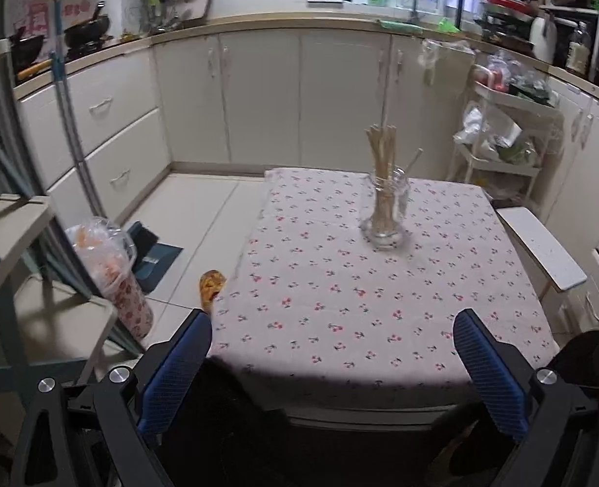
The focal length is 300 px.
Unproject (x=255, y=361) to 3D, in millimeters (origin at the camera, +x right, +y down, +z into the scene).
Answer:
(-58, 150, 359)

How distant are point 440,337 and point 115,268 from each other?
0.740 m

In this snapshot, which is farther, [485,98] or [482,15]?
[482,15]

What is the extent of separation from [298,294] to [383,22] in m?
1.080

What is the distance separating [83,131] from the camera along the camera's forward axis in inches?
32.30

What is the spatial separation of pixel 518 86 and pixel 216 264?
4.270 feet

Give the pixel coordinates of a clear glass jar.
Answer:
(387,212)

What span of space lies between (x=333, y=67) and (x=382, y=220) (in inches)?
34.33

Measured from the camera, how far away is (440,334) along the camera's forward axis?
38.0 cm

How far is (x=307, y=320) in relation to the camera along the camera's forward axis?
1.340 feet

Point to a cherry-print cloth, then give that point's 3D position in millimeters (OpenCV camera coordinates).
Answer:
(371, 300), at (105, 85, 433)

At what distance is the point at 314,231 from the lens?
1.791ft

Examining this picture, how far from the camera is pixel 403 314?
41.0 cm

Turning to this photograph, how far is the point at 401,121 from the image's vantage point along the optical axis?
1158 mm

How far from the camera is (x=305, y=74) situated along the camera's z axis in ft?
3.632

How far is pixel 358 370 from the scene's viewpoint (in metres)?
0.347

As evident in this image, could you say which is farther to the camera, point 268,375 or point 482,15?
point 482,15

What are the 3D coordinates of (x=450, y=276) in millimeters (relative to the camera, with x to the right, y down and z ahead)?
(251, 57, 456)

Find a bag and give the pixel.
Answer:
(108, 262)

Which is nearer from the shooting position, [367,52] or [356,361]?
[356,361]
